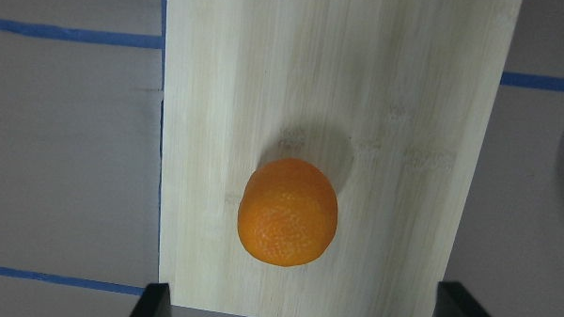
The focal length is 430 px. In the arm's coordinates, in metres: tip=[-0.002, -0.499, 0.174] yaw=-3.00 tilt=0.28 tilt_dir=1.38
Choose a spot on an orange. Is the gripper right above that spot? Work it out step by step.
Orange: pixel (288, 210)
Spot straight below the gripper: (304, 137)
Error right in the picture ≈ -0.008 m
Error up in the picture ≈ -0.023 m
Picture right, in the arm's axes = (cos(yaw), sin(yaw)) = (cos(-3.00), sin(-3.00)) = (-0.990, -0.141)
Picture up, in the arm's axes = (-sin(yaw), cos(yaw)) = (0.141, -0.990)
Move = error right * picture right + error up * picture up = -0.008 * (-0.990, -0.141) + (-0.023) * (0.141, -0.990) = (0.005, 0.024) m
Target = tip + move = (-0.002, -0.499) + (0.005, 0.024) = (0.003, -0.475) m
Length of the move = sqrt(0.005^2 + 0.024^2) = 0.025 m
Lined up (within 0.02 m)? 0.025 >= 0.02, so no
